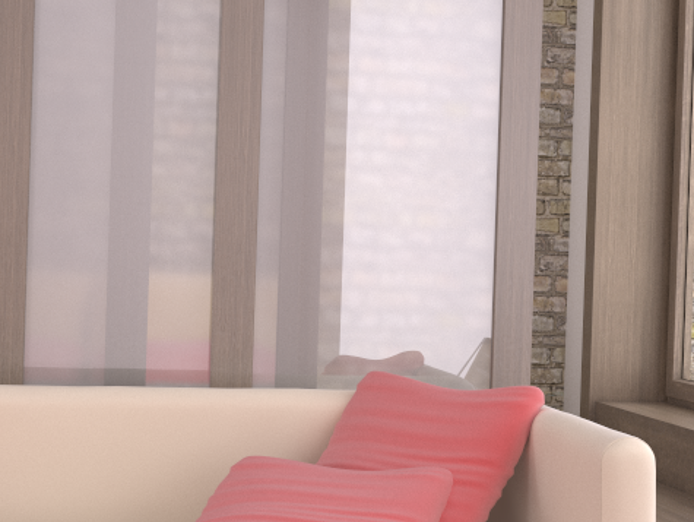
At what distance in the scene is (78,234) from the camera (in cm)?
313

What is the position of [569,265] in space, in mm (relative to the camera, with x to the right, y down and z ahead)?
(1072, 21, 6213)

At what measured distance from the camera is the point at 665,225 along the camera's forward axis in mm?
5844

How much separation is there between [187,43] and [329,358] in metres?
0.84

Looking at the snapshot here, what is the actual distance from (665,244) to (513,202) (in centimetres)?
280

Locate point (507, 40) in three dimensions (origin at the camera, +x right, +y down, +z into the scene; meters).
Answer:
(0.40, -0.55, 3.24)

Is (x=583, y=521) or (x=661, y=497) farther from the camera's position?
(x=661, y=497)

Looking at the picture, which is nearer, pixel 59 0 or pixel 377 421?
pixel 377 421

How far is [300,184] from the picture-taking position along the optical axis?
316 centimetres

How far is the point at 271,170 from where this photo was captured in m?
3.15

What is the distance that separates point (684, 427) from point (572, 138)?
186 centimetres

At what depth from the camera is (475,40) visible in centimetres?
324

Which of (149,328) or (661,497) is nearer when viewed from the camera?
(149,328)

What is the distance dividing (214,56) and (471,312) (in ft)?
2.93

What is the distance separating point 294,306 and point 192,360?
0.28 meters

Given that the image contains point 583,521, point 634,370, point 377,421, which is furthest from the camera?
point 634,370

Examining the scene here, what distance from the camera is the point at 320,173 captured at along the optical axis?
125 inches

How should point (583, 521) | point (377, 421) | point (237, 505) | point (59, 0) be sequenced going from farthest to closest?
1. point (59, 0)
2. point (377, 421)
3. point (237, 505)
4. point (583, 521)

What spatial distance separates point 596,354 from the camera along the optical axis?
579cm

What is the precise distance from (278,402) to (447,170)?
75 cm

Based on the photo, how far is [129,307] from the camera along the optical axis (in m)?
3.15

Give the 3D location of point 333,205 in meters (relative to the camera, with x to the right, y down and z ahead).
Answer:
(-0.03, -0.14, 3.18)

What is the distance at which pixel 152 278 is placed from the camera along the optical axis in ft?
10.3
